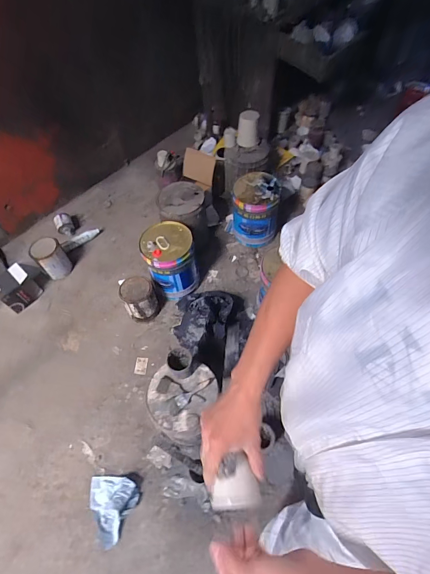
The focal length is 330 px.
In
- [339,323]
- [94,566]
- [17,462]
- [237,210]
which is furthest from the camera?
[237,210]

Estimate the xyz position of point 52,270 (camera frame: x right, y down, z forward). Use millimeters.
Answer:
(-882, -89, 1779)

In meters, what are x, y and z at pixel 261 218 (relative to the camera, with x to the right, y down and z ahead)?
(0.243, -0.355, 1.704)

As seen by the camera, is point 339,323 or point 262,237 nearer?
point 339,323

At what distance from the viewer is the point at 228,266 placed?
1.836 m

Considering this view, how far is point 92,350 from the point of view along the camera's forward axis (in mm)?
1602

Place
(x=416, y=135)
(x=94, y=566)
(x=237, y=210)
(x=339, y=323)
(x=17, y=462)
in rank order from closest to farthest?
(x=416, y=135) → (x=339, y=323) → (x=94, y=566) → (x=17, y=462) → (x=237, y=210)

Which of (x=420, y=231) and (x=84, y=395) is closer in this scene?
(x=420, y=231)

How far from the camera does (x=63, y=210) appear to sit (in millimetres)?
2041

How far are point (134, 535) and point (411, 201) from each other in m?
1.435

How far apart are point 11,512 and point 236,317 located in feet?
3.861

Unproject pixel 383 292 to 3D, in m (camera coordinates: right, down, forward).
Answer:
(0.135, 0.004, 0.263)

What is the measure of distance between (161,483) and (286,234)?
1.214 metres

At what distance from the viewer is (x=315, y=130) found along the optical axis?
2188 millimetres

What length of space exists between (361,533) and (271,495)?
40.42 inches

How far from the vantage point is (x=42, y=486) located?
129.3 cm

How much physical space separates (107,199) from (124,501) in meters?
1.662

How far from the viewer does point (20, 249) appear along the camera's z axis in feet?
6.537

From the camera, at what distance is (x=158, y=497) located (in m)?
1.264

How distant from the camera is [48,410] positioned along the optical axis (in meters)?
1.442

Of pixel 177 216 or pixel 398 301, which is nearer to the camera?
pixel 398 301

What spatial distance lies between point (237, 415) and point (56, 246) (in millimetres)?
1586

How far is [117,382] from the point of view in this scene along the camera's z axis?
1.513 metres
